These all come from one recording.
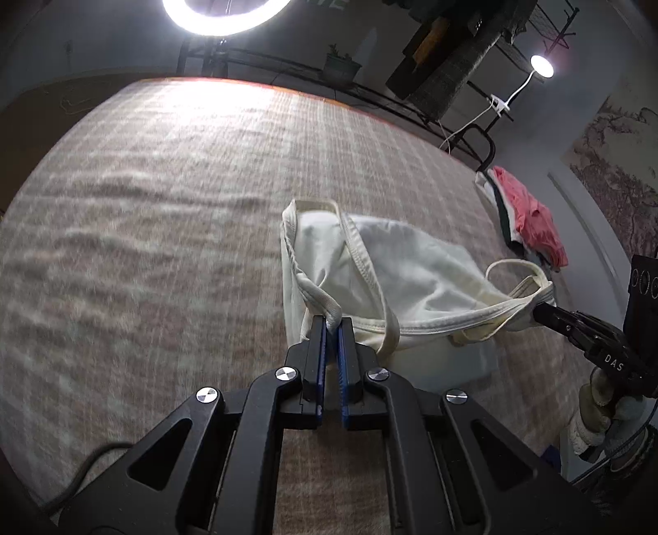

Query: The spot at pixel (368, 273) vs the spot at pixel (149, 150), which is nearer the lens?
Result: spot at pixel (368, 273)
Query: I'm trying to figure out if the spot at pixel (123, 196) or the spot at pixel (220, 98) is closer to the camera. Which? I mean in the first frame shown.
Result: spot at pixel (123, 196)
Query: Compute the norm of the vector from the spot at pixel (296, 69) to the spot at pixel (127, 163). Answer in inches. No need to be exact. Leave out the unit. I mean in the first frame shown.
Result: 36
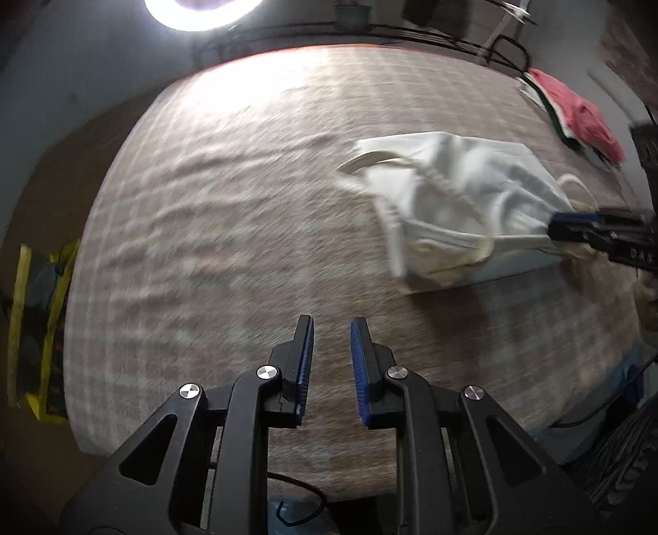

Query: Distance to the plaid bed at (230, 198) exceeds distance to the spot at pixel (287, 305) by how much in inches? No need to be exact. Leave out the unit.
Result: 2
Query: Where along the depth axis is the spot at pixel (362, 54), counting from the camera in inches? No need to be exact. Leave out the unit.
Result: 15
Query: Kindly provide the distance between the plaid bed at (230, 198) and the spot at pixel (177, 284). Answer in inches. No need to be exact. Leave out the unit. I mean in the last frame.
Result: 4
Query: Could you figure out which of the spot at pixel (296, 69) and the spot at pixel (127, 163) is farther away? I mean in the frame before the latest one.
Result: spot at pixel (296, 69)
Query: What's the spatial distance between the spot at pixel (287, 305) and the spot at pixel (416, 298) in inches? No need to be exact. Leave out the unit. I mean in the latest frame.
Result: 4
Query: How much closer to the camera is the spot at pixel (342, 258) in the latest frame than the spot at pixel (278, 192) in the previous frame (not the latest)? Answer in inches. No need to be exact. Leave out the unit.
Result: 2
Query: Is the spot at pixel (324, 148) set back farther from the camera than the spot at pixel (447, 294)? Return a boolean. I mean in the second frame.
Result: true
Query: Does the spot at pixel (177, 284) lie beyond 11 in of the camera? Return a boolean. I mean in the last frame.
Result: false
